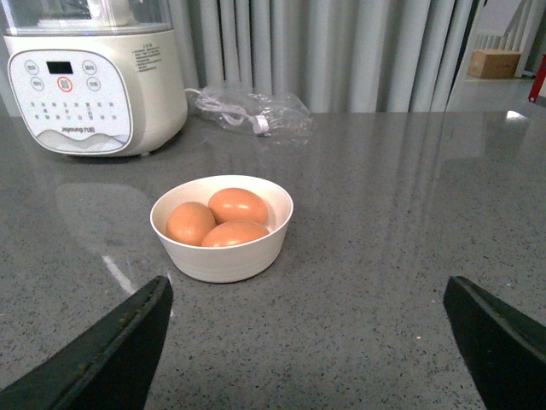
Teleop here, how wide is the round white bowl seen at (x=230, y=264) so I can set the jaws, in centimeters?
10.3 cm
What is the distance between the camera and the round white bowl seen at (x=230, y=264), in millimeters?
247 mm
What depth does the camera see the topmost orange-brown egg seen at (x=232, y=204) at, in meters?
0.301 m
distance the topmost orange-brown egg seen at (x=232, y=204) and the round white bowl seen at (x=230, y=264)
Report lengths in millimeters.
70 mm
